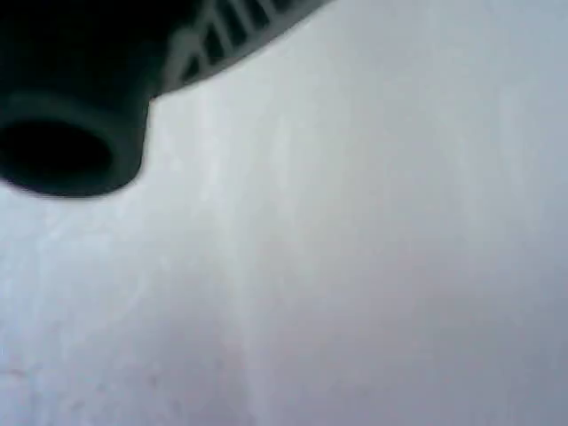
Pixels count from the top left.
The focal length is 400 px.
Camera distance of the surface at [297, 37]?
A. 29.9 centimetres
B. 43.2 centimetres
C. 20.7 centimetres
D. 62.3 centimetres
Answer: C
